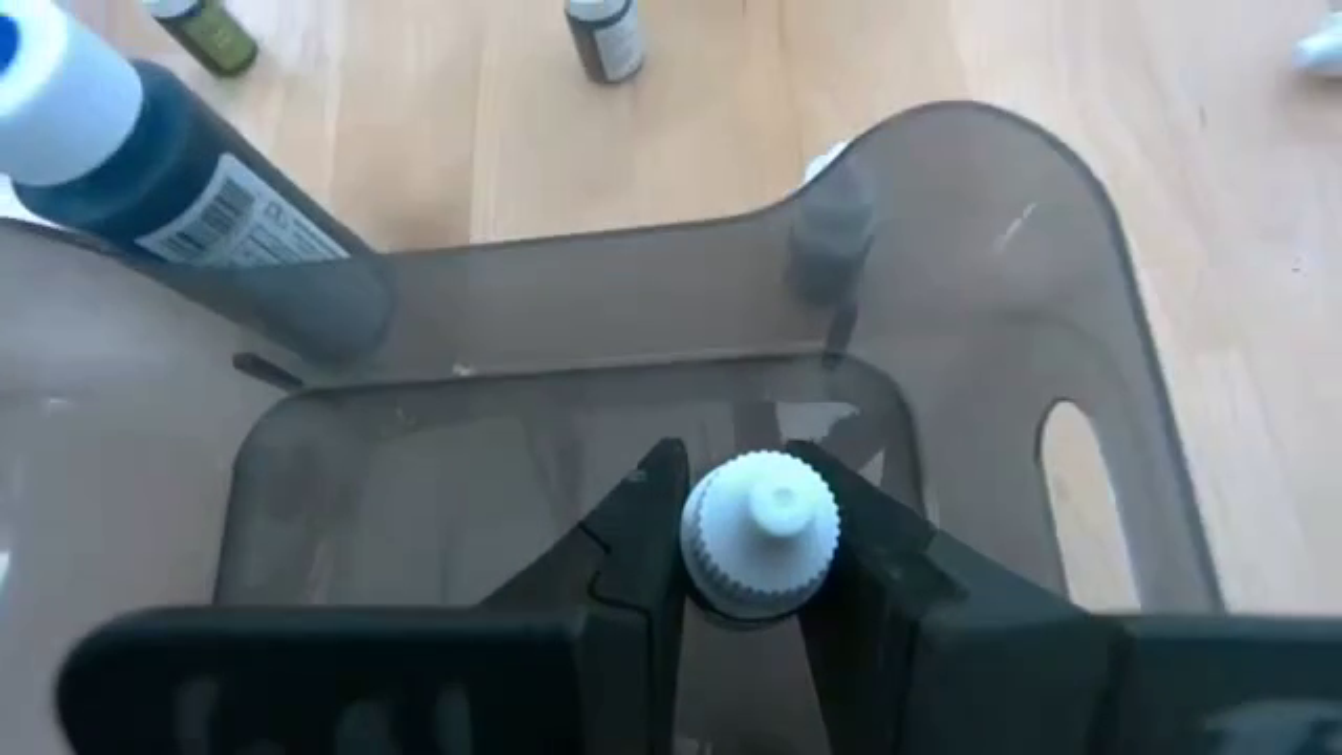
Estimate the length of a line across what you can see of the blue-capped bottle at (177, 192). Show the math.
Physical size ~ 3.3 cm
Opposite edges: (135, 265), (221, 119)
Apparent size = sqrt((221 - 135)**2 + (265 - 119)**2) = 169 px
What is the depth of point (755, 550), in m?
0.074
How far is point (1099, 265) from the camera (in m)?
0.090
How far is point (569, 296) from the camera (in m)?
0.148
